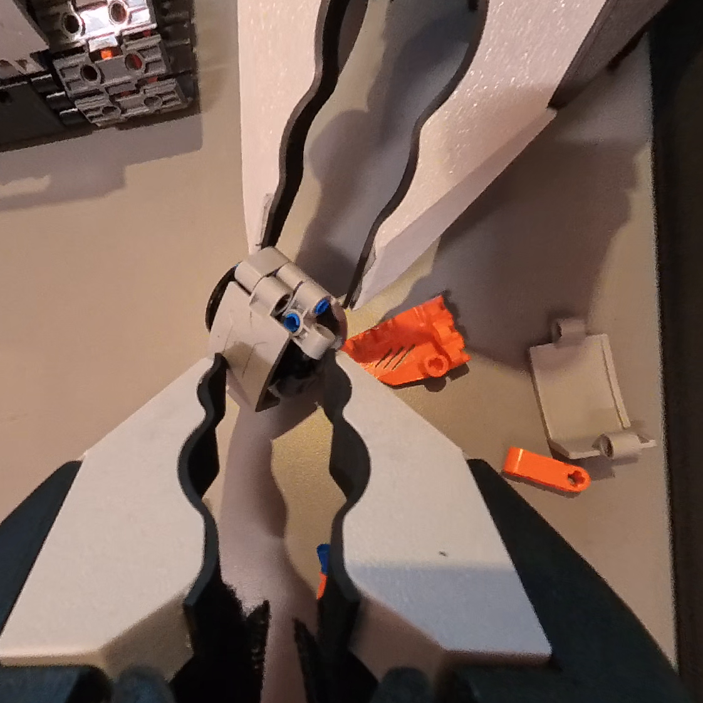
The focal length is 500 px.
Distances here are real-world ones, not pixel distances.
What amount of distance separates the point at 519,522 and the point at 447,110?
86mm

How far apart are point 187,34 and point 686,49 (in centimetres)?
17.8

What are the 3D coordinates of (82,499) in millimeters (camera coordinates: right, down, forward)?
(-45, 25, 76)

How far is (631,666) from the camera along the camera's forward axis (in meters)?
0.062

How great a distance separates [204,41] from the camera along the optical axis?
0.217 meters

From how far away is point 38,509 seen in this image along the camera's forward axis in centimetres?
7.3

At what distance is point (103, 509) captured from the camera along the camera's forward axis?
75 mm

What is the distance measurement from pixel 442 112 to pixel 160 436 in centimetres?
9.1

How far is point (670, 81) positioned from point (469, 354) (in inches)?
4.32

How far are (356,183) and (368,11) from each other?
73 millimetres

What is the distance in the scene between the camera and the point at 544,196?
0.641 feet

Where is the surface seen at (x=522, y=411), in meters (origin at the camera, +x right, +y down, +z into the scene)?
(0.054, 0.022, 0.175)

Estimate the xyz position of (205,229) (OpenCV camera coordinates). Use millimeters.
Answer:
(-58, -45, 195)

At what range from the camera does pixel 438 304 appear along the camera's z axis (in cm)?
16.8

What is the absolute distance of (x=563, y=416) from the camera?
0.172 m

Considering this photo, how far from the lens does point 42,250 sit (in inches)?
7.63

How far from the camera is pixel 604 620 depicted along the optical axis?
0.068 m
